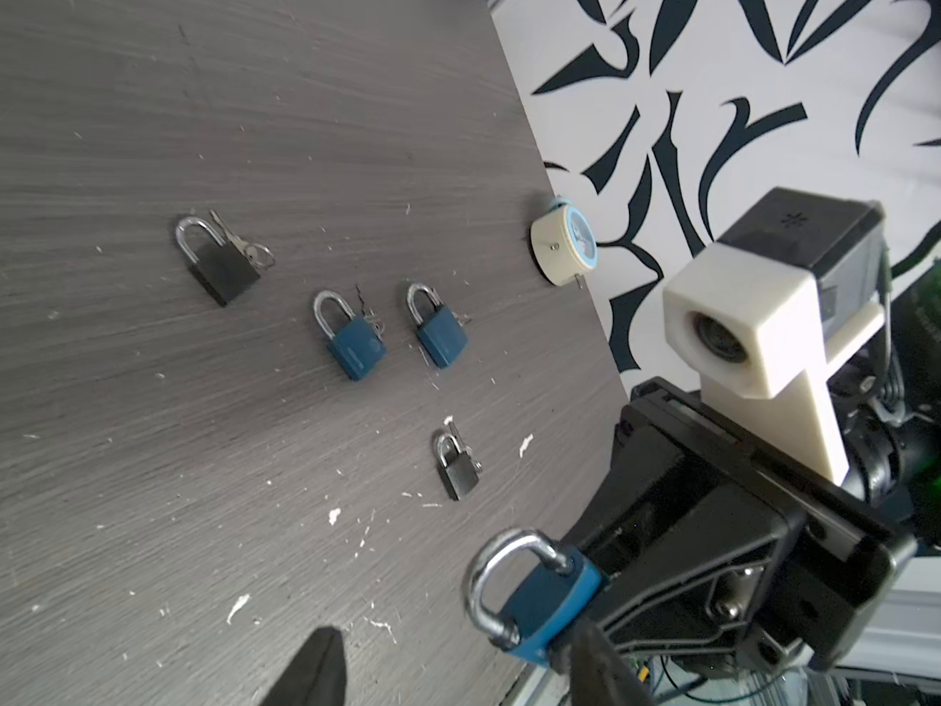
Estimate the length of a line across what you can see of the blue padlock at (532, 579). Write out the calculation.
Actual size ≈ 3.2 cm
Opposite edges: (492, 640), (554, 546)
Size in pixels = √((554 − 492)² + (640 − 546)²) = 113 px
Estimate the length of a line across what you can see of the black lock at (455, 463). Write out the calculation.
Actual size ≈ 5.5 cm
Opposite edges: (439, 430), (470, 491)
Size in pixels = √((470 − 439)² + (491 − 430)²) = 68 px
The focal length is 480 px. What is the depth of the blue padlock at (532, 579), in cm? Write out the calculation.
Distance = focal length × actual size / size in pixels = 480 × 3.2 / 113 = 13.6 cm
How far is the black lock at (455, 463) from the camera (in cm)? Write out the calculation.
Distance = focal length × actual size / size in pixels = 480 × 5.5 / 68 = 38.8 cm
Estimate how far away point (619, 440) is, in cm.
20.5
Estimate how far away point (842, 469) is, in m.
0.16
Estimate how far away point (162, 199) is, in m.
0.29
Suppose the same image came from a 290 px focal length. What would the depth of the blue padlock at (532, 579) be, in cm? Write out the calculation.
Distance = focal length × actual size / size in pixels = 290 × 3.2 / 113 = 8.2 cm
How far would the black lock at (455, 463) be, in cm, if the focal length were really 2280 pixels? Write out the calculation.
Distance = focal length × actual size / size in pixels = 2280 × 5.5 / 68 = 184.4 cm
